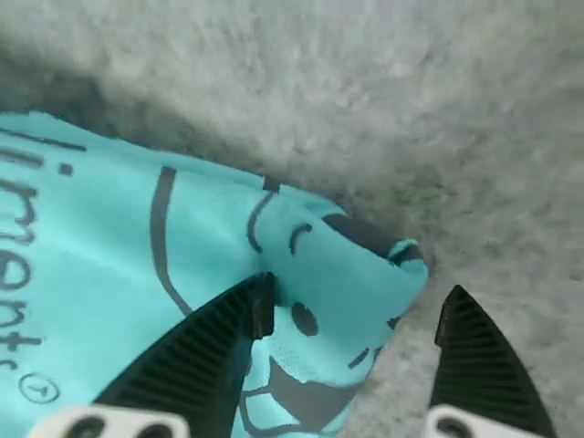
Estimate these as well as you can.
The estimated depth of the spot at column 79, row 91 from the camera is 10.6 cm.
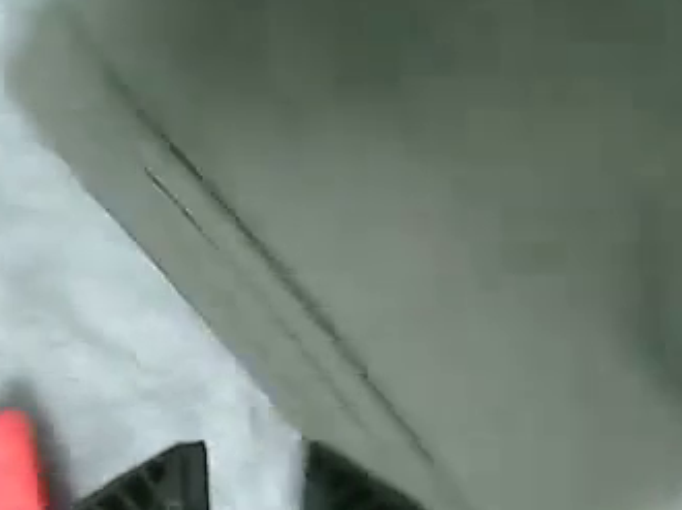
The estimated depth of the spot at column 153, row 383 from the camera is 20.7 cm.
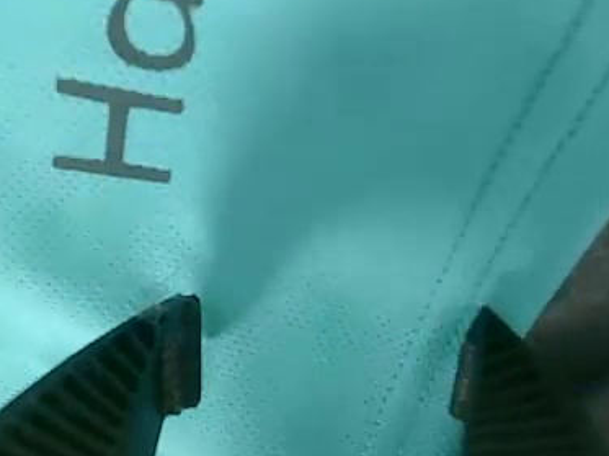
The estimated depth of the spot at column 480, row 352 from the camera is 11.1 cm.
